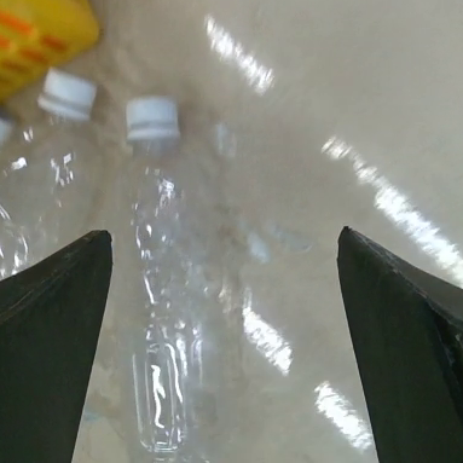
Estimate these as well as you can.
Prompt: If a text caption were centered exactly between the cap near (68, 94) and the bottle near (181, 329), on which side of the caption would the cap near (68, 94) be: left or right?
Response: left

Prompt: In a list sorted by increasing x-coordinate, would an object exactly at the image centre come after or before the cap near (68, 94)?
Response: after

